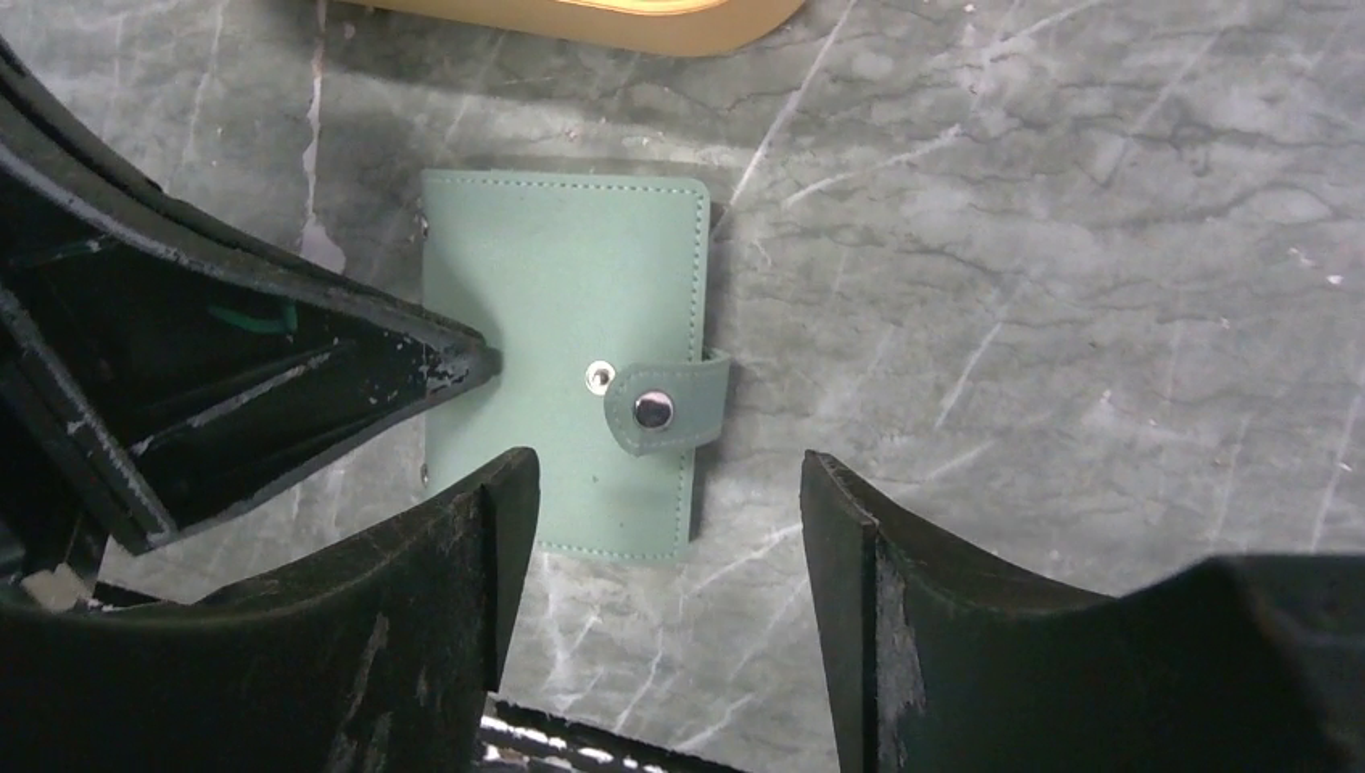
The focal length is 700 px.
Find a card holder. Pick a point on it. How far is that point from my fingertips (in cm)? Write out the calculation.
Where the fingertips would meet: at (668, 471), depth ≈ 14.9 cm
Card holder: at (565, 253), depth ≈ 18.6 cm
Forward = object depth − fingertip depth = 18.6 − 14.9 = 3.7 cm
Right of the fingertips ≈ -2.9 cm
Down from the fingertips ≈ -5.3 cm
Distance = √(forward² + right² + down²) = √(3.7² + (-2.9)² + (-5.3)²) = 7.1 cm
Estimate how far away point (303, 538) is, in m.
0.227
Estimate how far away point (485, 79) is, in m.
0.190
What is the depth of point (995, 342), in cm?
18.0
